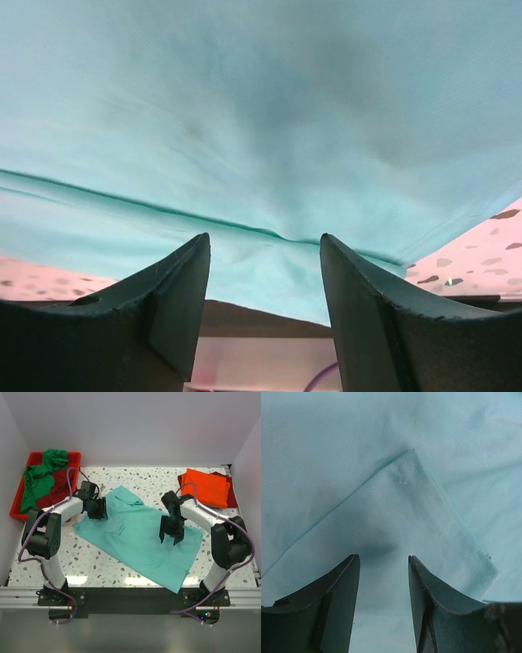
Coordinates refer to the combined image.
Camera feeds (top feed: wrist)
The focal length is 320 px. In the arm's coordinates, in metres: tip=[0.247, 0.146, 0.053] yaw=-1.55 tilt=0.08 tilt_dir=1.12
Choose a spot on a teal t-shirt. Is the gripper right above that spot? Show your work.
Teal t-shirt: at (245, 106)
Going straight down, the gripper lands at: (270, 171)
Error right in the picture ≈ -0.012 m
Error up in the picture ≈ 0.042 m
Picture right, in the arm's axes = (cos(yaw), sin(yaw)) = (cos(-1.55), sin(-1.55)) = (0.021, -1.000)
Picture up, in the arm's axes = (-sin(yaw), cos(yaw)) = (1.000, 0.021)
Move = error right × picture right + error up × picture up = -0.012 × (0.021, -1.000) + 0.042 × (1.000, 0.021) = (0.042, 0.013) m
Goal = tip + move = (0.247, 0.146) + (0.042, 0.013) = (0.289, 0.159) m
Distance to move = √(0.042² + 0.013²) = 0.044 m
Lined up (within 0.02 m)? 0.044 ≥ 0.02, so no
